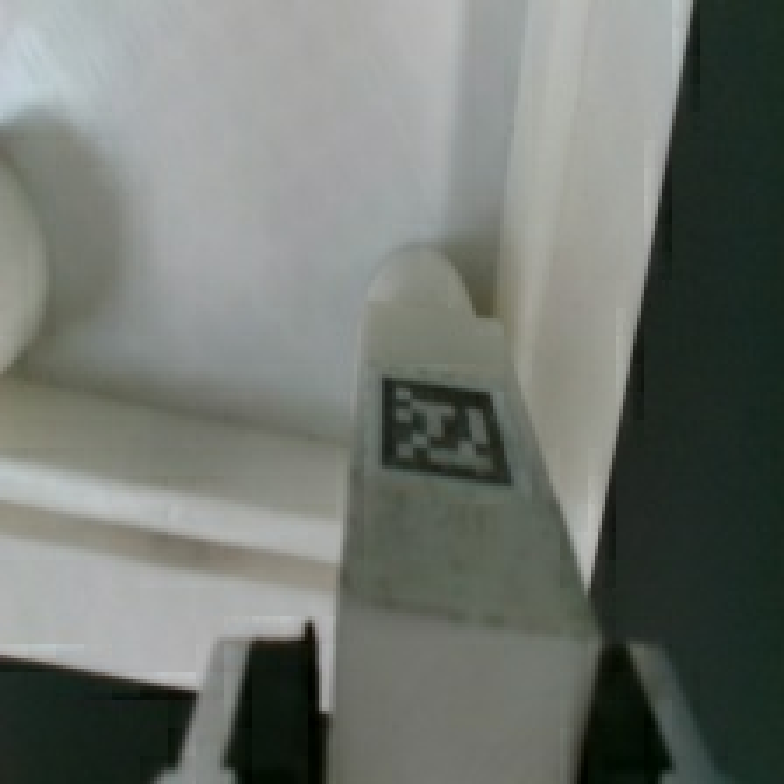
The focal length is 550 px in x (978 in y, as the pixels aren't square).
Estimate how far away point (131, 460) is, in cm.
13.2
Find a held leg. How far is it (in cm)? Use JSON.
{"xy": [449, 526], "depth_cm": 7.2}
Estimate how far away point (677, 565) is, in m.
0.167
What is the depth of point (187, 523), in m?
0.127
